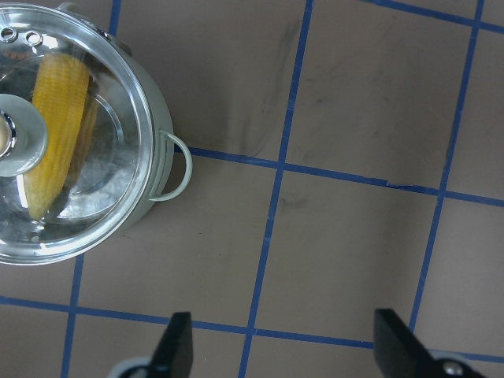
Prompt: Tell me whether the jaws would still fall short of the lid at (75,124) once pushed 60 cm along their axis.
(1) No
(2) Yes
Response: (1)

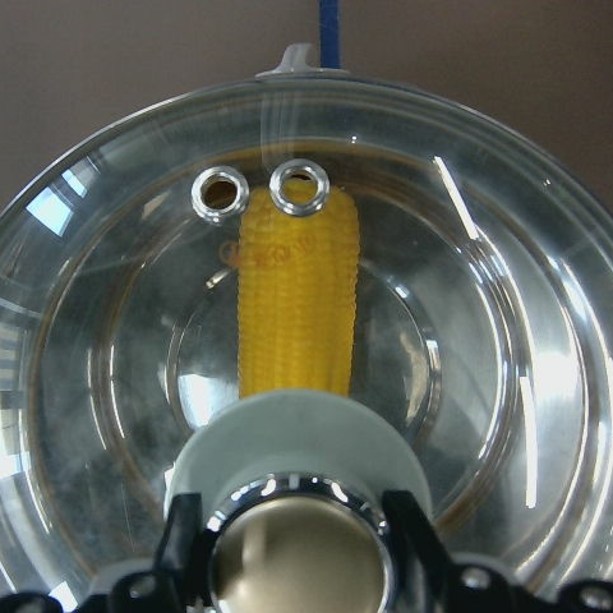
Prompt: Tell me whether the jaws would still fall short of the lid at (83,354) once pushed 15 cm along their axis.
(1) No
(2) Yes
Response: (1)

